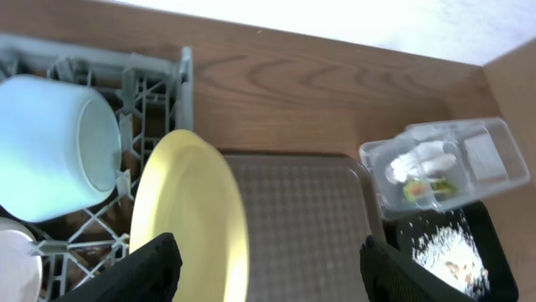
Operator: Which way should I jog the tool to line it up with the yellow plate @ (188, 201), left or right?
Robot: left
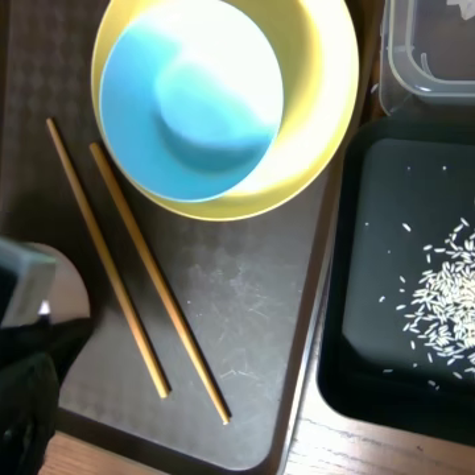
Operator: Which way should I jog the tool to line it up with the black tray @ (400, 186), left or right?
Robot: right
